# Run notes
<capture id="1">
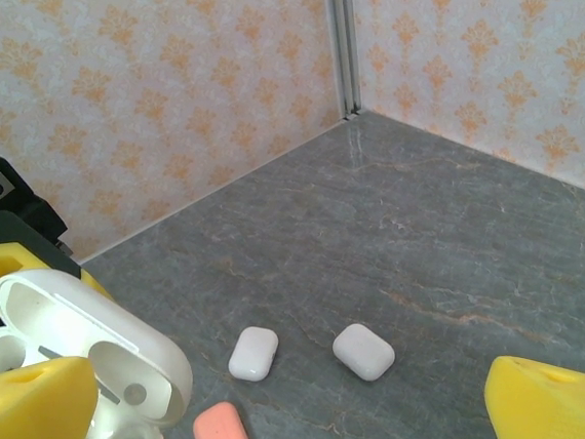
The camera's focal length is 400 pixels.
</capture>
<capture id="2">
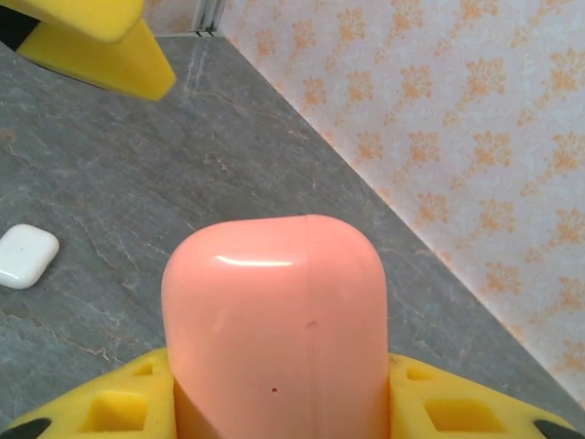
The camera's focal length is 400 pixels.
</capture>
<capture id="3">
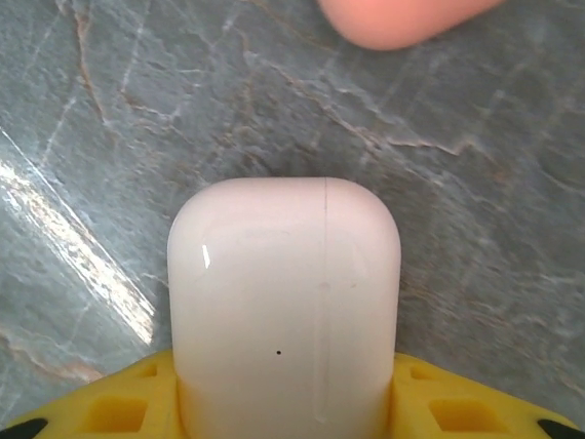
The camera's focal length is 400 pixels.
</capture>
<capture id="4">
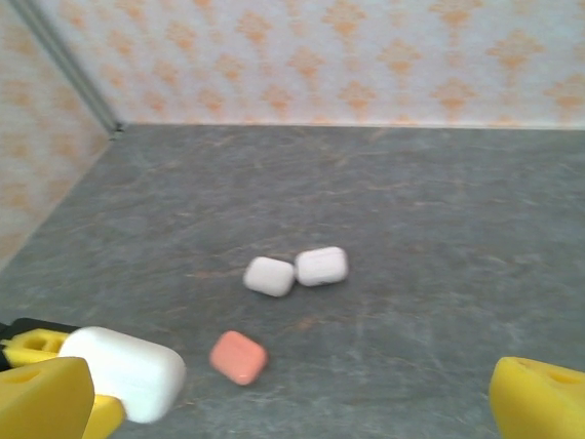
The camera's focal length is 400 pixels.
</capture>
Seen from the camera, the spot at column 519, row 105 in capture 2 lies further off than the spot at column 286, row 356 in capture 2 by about 44 cm.
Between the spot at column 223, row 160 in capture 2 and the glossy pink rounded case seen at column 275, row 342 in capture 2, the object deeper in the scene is the spot at column 223, row 160 in capture 2.
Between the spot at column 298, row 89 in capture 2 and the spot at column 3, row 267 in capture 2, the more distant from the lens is the spot at column 298, row 89 in capture 2.
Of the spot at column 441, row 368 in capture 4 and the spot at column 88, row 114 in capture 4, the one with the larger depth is the spot at column 88, row 114 in capture 4.
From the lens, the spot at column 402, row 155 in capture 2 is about 63 cm away.
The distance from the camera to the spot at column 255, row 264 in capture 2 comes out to 7 cm.
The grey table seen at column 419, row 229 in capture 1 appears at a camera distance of 54 cm.
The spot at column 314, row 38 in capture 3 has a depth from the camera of 9 cm.
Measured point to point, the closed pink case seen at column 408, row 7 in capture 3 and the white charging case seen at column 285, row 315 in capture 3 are 6 cm apart.
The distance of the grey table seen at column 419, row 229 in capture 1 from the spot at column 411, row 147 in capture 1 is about 21 cm.
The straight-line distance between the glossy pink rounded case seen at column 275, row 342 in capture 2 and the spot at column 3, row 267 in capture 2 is 35 cm.
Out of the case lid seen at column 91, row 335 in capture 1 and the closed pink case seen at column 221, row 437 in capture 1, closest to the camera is the case lid.
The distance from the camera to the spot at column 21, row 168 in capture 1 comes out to 60 cm.
